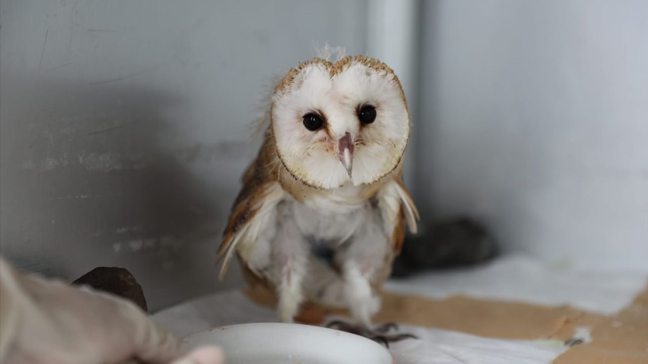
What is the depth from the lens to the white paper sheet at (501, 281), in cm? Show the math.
Opposite edges: (390, 280), (629, 301)
Actual size across the line of sight ~ 18.0 cm
Apparent size = sqrt((629 - 390)**2 + (301 - 280)**2) = 240 px
Focal length ~ 1130 px
Depth = focal length * actual size / apparent size = 1130 * 18.0 / 240 = 84.8 cm
